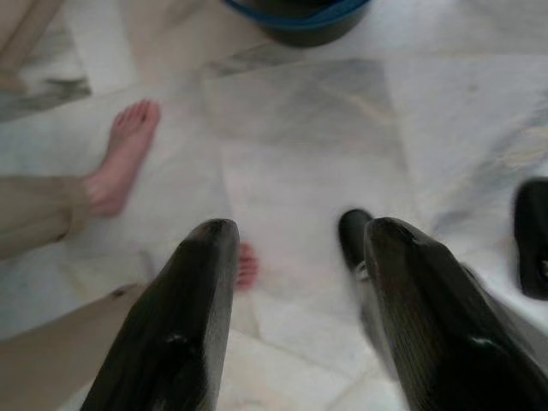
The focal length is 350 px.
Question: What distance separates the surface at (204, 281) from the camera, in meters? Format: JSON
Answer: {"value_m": 0.068}

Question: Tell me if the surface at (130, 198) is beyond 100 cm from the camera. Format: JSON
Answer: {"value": false}

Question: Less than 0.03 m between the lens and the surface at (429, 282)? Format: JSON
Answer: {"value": false}

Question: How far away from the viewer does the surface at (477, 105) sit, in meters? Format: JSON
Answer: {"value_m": 0.585}

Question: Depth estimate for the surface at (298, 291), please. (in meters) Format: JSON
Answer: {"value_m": 0.653}

